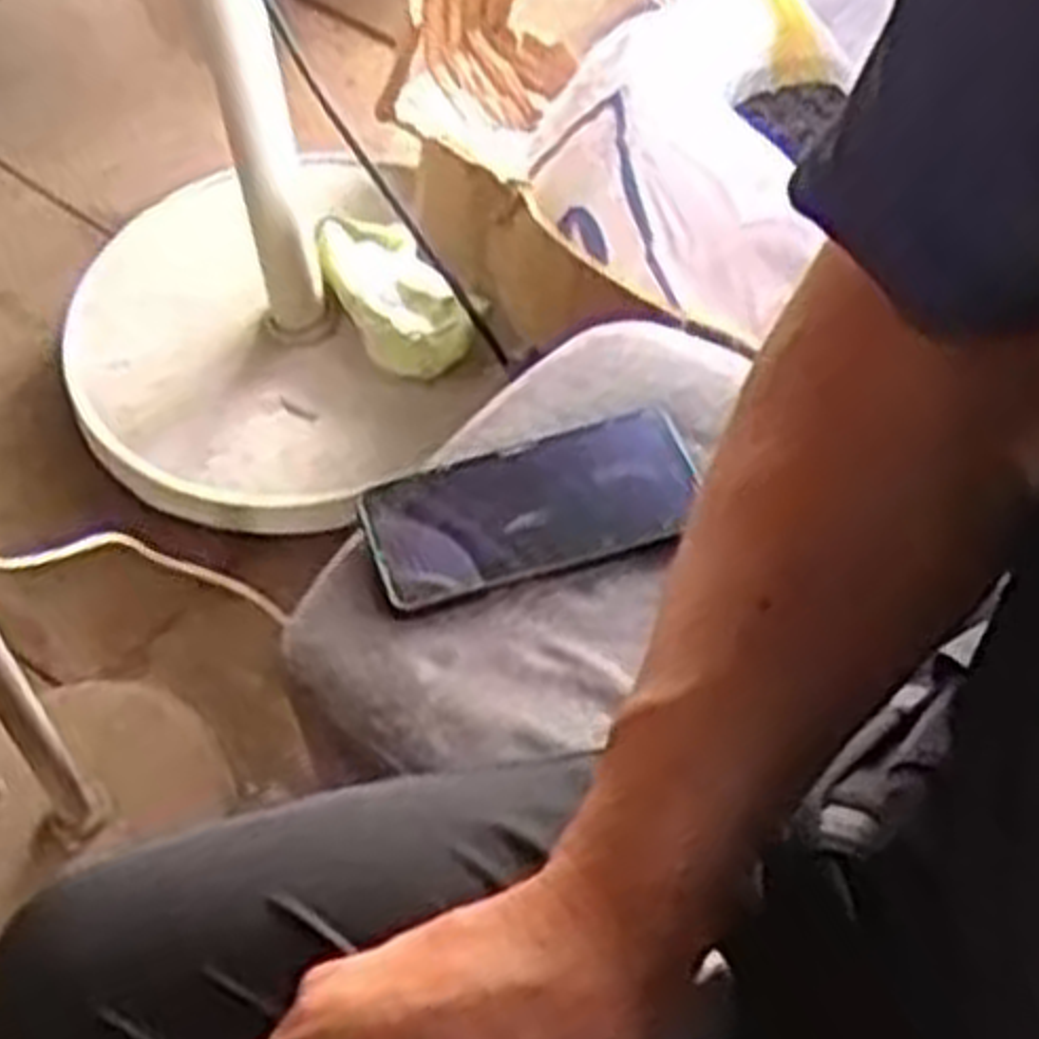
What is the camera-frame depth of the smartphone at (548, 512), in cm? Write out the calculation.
Edge pixels: (370, 557), (695, 466)
Physical size parallel to the image plane ≈ 16.6 cm
Size in pixels = sqrt((695 - 370)^2 + (557 - 466)^2) = 337 px
Focal length ≈ 1640 px
Distance = focal length * physical size / size in pixels = 1640 * 16.6 / 337 = 80.8 cm
